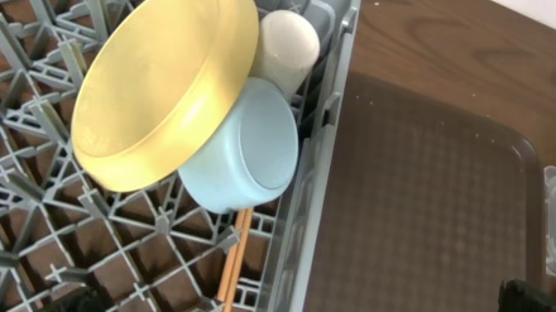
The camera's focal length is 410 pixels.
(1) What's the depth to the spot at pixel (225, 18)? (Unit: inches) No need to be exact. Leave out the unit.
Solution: 11
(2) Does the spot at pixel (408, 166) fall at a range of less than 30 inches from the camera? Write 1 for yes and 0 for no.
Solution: 1
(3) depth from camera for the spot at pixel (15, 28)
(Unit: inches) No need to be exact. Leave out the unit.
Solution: 15
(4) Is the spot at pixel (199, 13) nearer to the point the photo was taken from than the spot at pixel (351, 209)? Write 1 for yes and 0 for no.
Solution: 1
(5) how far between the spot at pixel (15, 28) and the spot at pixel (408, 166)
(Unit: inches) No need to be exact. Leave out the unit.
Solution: 16
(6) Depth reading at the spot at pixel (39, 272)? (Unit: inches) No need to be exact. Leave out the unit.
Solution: 13
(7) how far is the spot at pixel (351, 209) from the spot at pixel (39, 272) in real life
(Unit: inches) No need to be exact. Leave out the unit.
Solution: 11
